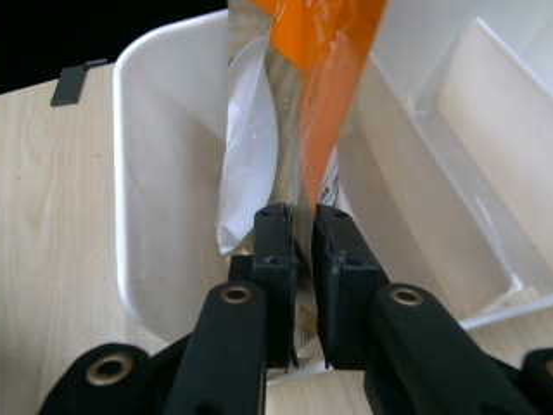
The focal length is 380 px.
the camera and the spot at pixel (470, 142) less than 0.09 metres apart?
No.
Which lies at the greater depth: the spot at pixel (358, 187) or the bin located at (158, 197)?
The spot at pixel (358, 187).
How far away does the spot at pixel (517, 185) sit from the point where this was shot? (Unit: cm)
18.8 centimetres.
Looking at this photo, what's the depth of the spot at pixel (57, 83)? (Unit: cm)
29.8 centimetres.
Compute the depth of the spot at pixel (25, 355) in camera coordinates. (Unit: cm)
18.6 centimetres.
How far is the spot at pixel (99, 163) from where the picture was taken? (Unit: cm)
24.9 centimetres.
